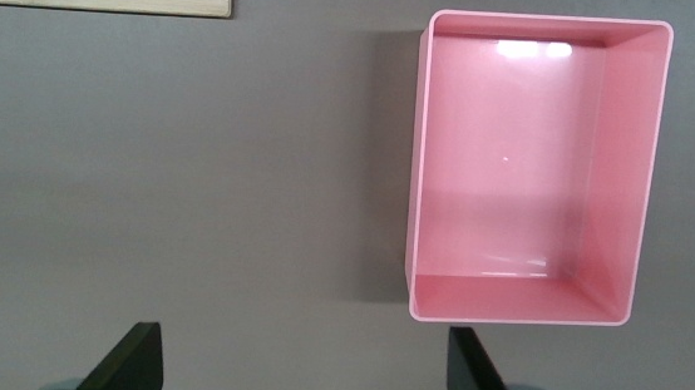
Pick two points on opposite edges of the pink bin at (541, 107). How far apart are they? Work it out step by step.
Actual span ≈ 24.8 cm
Edge pixels: (413, 162), (650, 178)
Apparent span = √((650 - 413)² + (178 - 162)²) = 238 px
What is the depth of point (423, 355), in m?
0.63
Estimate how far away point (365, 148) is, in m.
0.58
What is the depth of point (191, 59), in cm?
56.0
